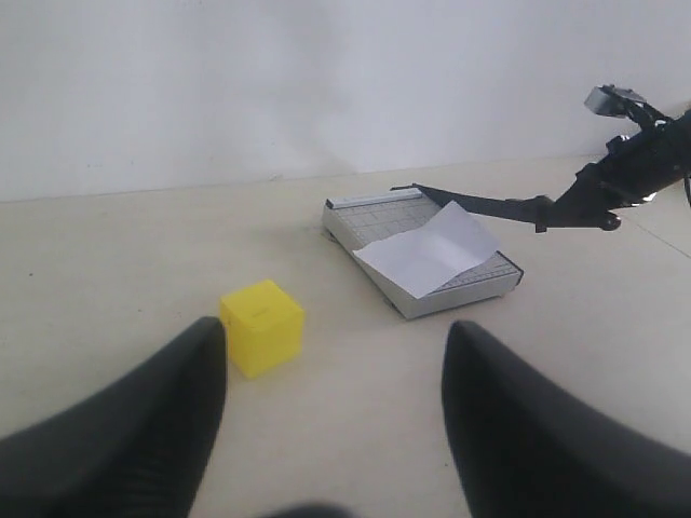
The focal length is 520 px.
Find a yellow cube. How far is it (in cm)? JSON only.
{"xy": [262, 321], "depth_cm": 49.6}
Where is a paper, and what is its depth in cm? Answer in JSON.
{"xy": [421, 258], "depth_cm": 66.5}
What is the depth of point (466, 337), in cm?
11.3
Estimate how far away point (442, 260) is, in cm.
67.1
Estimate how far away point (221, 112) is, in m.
0.755
